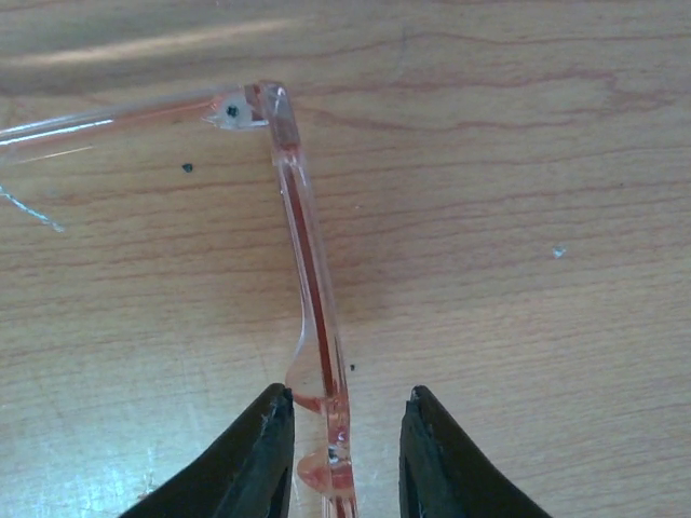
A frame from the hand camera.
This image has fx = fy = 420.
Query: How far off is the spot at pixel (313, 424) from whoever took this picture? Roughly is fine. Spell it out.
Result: Five inches.
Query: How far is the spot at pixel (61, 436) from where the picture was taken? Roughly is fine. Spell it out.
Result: Four inches.
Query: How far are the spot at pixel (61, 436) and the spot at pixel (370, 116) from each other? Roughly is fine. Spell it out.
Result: Five inches.
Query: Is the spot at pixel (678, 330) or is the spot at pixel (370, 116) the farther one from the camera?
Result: The spot at pixel (678, 330).
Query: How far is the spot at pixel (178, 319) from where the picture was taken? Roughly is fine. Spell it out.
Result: Four inches.
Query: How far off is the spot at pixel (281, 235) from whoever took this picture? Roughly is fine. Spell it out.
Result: Four inches.
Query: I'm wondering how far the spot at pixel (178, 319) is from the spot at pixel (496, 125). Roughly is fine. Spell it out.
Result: Four inches.
